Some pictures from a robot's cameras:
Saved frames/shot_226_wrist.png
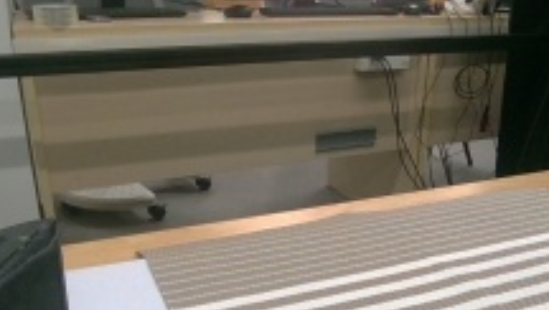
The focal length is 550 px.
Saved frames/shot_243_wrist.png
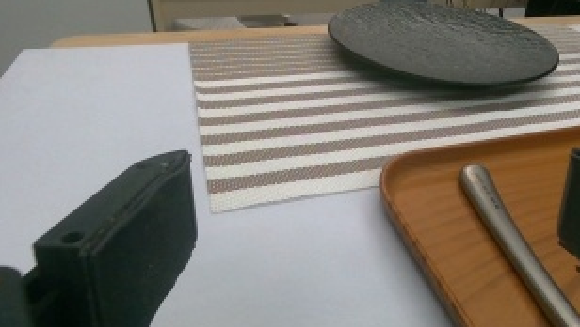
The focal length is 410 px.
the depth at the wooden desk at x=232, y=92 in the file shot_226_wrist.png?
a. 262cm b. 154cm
b
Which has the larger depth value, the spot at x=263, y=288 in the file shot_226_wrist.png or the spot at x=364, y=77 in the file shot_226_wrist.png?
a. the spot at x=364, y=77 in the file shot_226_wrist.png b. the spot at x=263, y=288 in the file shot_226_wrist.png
a
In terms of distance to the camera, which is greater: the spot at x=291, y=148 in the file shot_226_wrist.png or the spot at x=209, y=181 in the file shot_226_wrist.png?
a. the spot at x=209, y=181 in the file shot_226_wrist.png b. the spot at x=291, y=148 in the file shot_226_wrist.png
a
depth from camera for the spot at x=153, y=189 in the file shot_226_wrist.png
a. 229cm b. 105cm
a
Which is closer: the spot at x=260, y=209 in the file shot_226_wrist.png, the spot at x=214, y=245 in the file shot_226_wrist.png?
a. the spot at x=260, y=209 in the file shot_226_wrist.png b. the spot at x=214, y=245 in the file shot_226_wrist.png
b
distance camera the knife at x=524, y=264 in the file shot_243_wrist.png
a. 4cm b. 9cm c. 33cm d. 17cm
d
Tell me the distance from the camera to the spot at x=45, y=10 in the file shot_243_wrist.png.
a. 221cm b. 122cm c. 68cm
b
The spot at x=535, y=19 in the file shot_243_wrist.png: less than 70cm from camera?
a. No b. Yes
b
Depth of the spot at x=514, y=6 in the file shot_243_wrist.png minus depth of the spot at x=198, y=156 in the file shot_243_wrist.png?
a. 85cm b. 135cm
b
